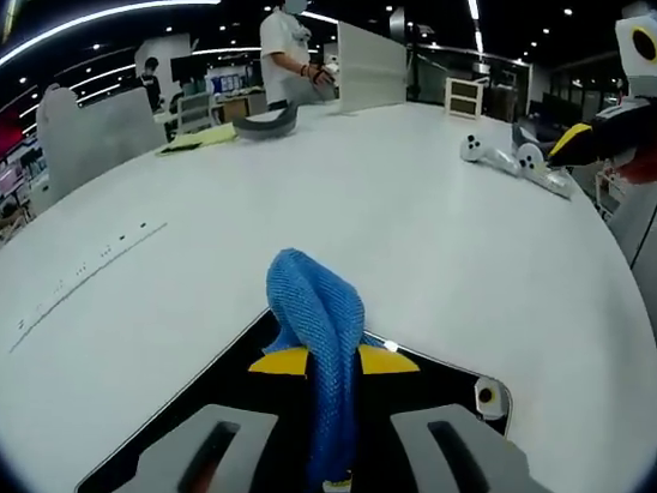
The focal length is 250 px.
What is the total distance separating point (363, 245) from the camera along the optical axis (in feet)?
0.705

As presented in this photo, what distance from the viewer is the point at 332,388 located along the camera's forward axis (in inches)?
3.46

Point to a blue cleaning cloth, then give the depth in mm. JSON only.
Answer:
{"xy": [315, 317], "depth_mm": 115}

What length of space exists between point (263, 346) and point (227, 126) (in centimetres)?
87.1

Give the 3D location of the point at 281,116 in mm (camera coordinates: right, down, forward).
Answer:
(-116, -316, 557)

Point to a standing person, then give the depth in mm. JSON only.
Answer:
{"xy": [289, 50], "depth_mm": 1093}

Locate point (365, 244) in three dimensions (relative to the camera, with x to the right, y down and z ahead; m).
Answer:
(0.031, -0.002, 0.216)

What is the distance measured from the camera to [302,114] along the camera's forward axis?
872mm

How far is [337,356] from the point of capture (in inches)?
3.91

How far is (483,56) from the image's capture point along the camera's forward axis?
387.1 centimetres

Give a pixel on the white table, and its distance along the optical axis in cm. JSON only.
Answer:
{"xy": [385, 206], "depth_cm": 26.7}

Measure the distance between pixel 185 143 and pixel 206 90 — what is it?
3465 mm

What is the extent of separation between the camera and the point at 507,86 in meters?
3.343

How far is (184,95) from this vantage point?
2823 mm

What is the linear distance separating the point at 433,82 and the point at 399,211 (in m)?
6.440

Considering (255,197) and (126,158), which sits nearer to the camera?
(255,197)

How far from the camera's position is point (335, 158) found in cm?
40.2

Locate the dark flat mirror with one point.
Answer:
[445, 377]

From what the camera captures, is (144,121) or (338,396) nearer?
(338,396)

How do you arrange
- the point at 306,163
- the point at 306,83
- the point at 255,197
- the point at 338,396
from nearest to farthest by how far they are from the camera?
the point at 338,396, the point at 255,197, the point at 306,163, the point at 306,83

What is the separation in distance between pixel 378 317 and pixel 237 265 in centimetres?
11.8
